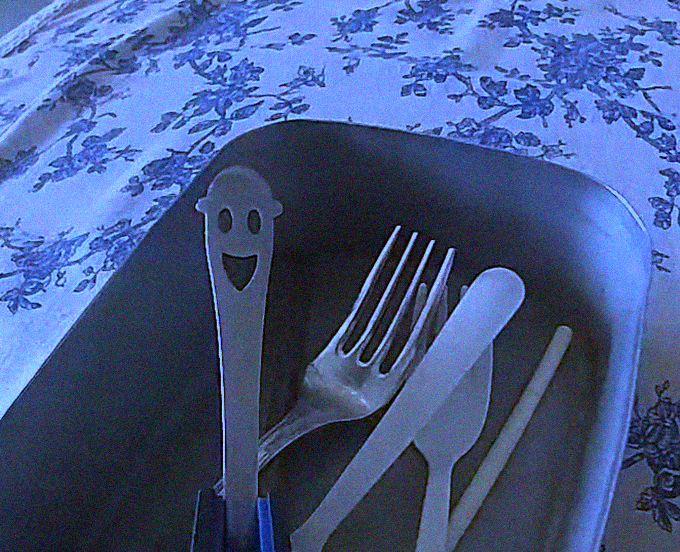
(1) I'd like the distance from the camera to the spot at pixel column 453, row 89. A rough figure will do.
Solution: about 0.30 m
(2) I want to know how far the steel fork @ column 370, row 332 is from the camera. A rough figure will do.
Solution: about 0.18 m
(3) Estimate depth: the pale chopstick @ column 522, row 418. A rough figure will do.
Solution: about 0.17 m
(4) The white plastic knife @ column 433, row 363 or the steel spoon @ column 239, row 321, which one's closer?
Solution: the steel spoon
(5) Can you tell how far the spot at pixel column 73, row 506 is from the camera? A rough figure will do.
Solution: about 0.14 m
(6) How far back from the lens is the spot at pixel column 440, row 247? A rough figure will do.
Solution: about 0.19 m
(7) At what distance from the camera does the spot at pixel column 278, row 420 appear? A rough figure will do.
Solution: about 0.17 m
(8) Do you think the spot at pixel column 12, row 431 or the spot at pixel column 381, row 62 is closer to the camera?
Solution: the spot at pixel column 12, row 431
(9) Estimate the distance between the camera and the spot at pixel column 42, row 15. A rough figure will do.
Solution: about 0.46 m
